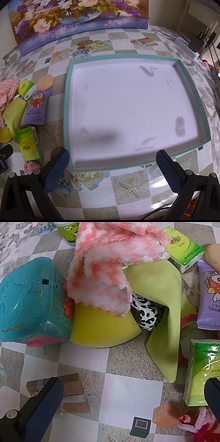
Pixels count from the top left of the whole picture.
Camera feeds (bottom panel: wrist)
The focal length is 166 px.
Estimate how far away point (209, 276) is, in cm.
17.6
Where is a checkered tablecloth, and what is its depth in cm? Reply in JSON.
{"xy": [90, 362], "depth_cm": 19.2}
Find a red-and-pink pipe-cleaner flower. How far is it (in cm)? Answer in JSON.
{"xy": [201, 430], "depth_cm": 13.6}
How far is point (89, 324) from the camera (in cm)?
16.9
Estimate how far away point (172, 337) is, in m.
0.141
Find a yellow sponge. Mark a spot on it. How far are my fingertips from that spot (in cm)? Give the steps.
Where the fingertips would meet: at (132, 374), depth ≈ 13.1 cm
Yellow sponge: at (101, 329), depth ≈ 16.6 cm
Forward = object depth - fingertip depth = 16.6 - 13.1 = 3.5 cm
Right of the fingertips ≈ -3.1 cm
Down from the fingertips ≈ -3.6 cm
Straight-line distance = √(forward² + right² + down²) = √(3.5² + (-3.1)² + (-3.6)²) = 5.9 cm
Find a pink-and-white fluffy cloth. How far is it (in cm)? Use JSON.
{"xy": [107, 254], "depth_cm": 12.5}
